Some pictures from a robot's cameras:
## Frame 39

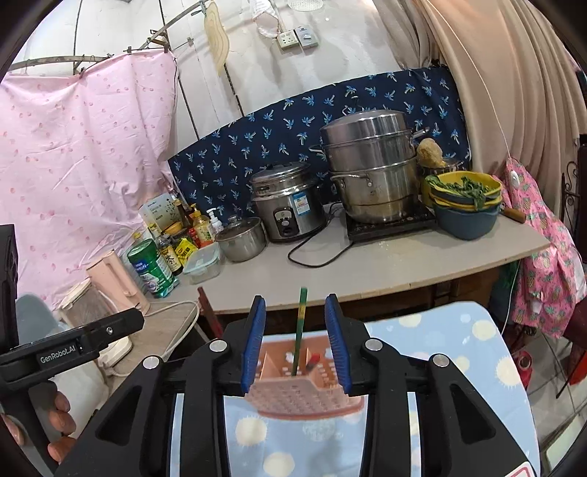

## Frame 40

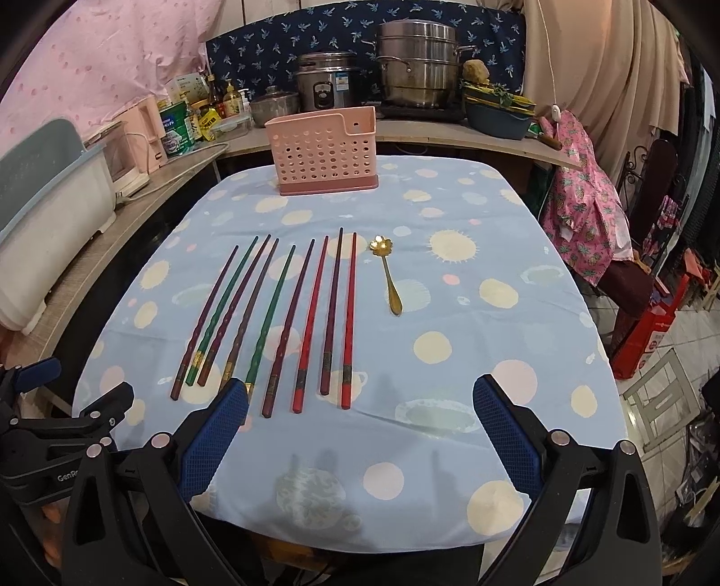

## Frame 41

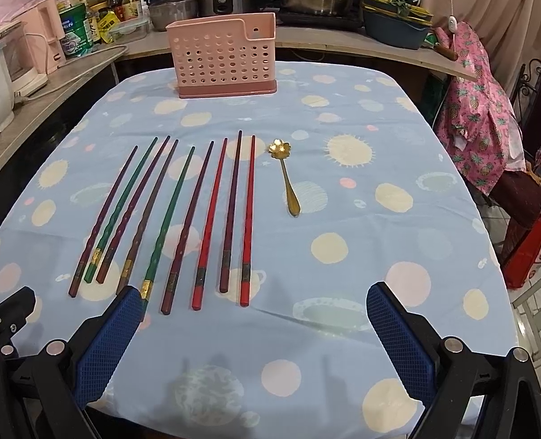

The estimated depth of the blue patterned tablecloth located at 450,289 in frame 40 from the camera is 30.1 centimetres.
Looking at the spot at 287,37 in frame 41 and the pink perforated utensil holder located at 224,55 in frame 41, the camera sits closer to the pink perforated utensil holder located at 224,55 in frame 41.
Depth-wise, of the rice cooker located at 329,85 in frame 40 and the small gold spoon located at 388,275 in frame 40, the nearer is the small gold spoon.
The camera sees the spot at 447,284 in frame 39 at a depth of 59.4 centimetres.
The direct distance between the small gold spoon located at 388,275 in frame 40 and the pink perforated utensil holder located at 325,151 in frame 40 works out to 26.5 centimetres.
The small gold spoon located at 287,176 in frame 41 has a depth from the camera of 32.6 centimetres.
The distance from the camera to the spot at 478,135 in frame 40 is 66.2 centimetres.
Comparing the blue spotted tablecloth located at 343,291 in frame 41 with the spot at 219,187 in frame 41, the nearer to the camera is the blue spotted tablecloth located at 343,291 in frame 41.
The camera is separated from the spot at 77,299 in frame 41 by 22.1 centimetres.
